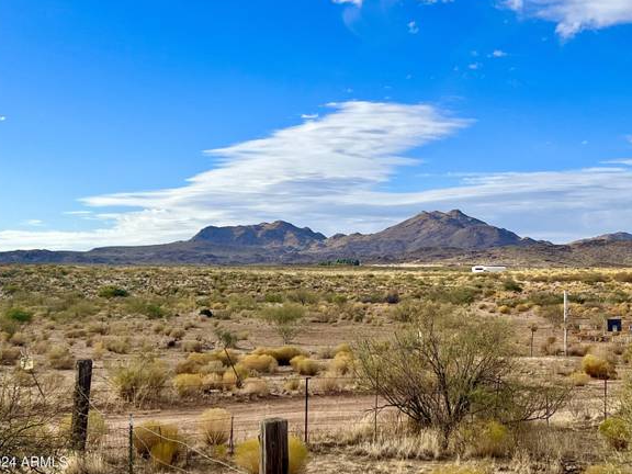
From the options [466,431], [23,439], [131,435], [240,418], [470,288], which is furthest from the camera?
[470,288]

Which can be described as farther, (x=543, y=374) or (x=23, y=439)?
(x=543, y=374)

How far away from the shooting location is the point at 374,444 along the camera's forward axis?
14692mm

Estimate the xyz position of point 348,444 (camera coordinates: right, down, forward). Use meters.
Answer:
(0.71, 4.59, 15.32)

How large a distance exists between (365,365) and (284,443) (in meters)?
6.63

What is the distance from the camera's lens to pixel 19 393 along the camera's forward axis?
9.16m

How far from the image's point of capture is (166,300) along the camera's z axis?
5577 centimetres

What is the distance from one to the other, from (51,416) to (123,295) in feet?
177

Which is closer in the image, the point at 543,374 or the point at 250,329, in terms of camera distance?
the point at 543,374

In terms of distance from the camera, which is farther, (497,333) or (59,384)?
(59,384)

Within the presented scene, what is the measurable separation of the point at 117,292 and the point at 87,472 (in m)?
52.0

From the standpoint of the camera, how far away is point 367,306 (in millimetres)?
56973

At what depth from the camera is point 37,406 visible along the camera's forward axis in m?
10.6

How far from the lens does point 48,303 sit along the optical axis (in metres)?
49.5

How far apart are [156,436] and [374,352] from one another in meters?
5.32

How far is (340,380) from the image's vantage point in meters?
23.3

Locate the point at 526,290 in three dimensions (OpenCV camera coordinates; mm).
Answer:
(22848, 5794, 75625)

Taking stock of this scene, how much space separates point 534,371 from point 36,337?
79.9 feet

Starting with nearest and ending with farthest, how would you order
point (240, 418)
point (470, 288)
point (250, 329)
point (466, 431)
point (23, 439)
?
point (23, 439)
point (466, 431)
point (240, 418)
point (250, 329)
point (470, 288)

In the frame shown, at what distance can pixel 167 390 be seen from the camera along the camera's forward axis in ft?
69.0

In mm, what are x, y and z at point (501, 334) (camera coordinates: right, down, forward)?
(4109, 2147, 15361)

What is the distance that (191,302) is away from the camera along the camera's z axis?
2158 inches

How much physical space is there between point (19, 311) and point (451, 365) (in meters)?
30.8
